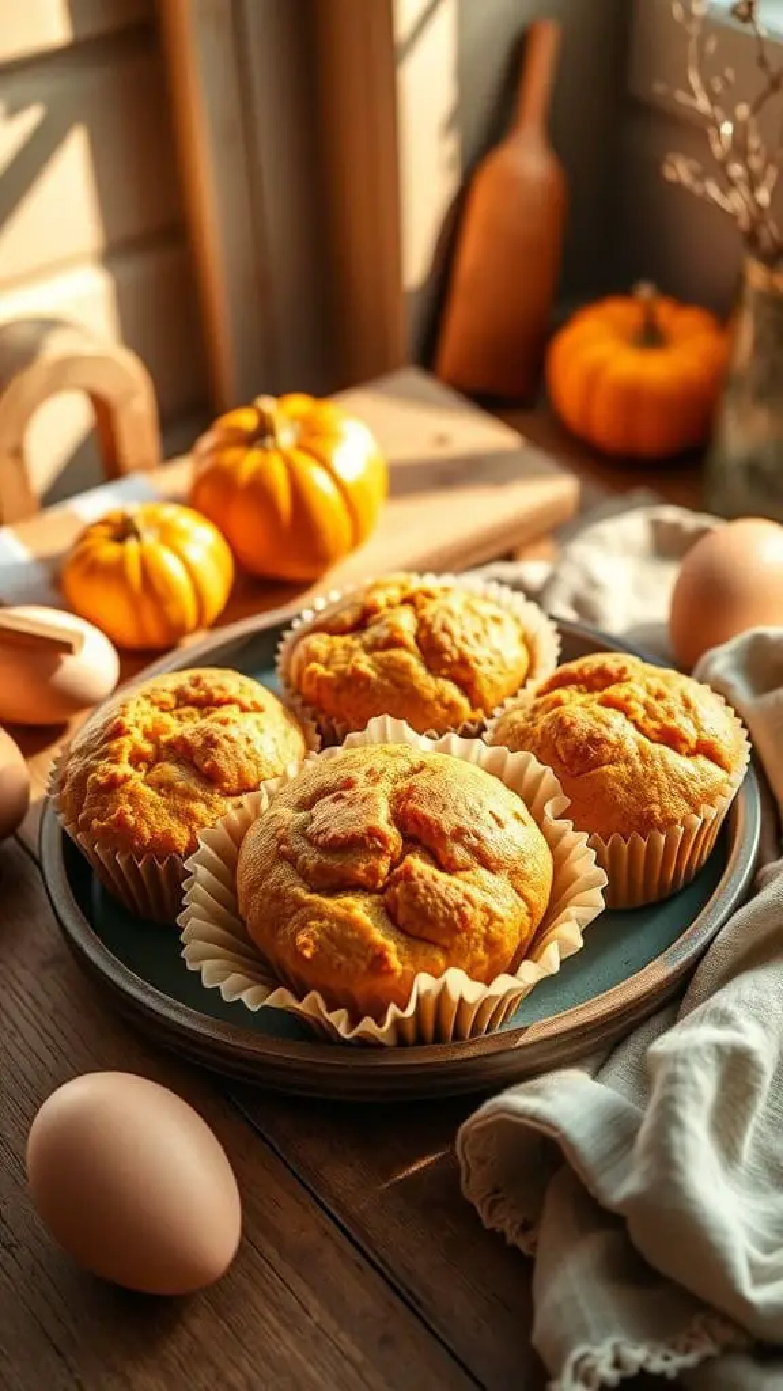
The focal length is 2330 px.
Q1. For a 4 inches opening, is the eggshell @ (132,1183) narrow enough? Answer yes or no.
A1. Yes.

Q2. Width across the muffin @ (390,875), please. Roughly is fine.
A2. Approximately 3 inches.

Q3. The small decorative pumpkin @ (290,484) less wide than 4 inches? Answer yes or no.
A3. Yes.

